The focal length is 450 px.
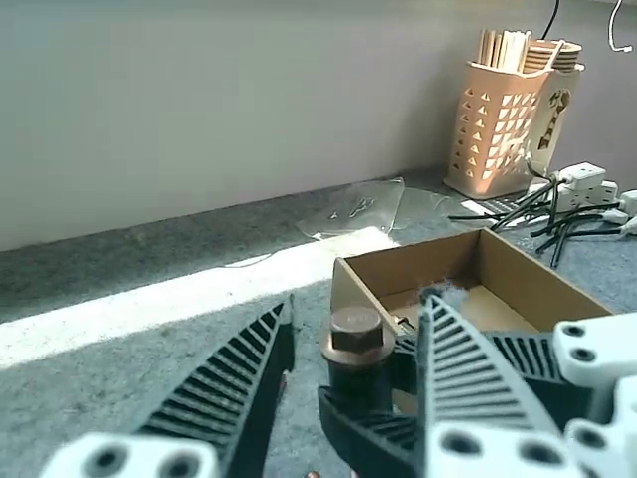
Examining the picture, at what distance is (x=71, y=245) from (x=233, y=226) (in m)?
0.16

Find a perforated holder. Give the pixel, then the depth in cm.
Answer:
[504,124], 54.4 cm

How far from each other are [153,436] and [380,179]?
576 mm

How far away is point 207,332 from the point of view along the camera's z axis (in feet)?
1.12

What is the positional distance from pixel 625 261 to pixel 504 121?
20.4 centimetres

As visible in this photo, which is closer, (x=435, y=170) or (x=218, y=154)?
(x=218, y=154)

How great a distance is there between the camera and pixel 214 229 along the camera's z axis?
48.0 cm

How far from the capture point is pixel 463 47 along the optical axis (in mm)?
604

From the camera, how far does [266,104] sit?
1.617ft

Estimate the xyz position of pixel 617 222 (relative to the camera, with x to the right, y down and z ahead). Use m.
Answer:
(0.358, -0.019, 0.539)

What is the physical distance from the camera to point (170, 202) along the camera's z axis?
48.6cm

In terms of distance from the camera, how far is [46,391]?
0.937 ft

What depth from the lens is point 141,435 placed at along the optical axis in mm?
75

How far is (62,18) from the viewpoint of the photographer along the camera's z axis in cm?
36.4

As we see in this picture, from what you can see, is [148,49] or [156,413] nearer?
[156,413]

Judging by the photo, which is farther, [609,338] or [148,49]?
[148,49]

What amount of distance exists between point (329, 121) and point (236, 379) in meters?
0.49

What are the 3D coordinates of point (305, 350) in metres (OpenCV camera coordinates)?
(-0.010, 0.082, 0.331)
